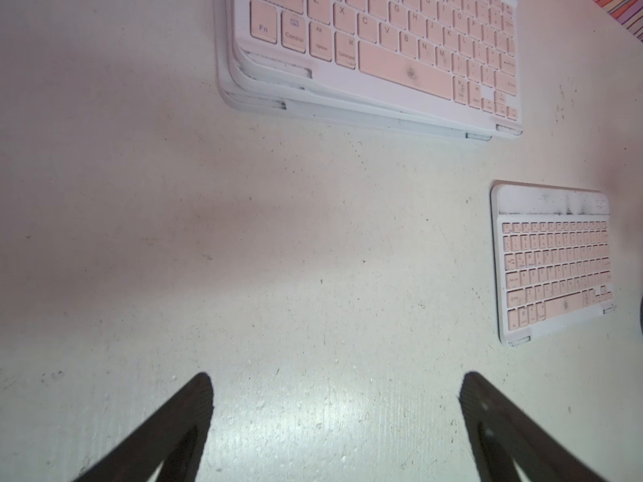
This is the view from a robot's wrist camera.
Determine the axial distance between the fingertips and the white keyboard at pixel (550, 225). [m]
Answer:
The forward distance from the fingertips along the approach axis to the white keyboard at pixel (550, 225) is 0.218 meters.
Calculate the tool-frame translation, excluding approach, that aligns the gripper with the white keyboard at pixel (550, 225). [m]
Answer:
To center the white keyboard at pixel (550, 225) on the tool axis, the gripper moves 0.245 meters to the right and 0.040 meters down.
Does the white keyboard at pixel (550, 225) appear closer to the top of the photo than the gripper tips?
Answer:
Yes.
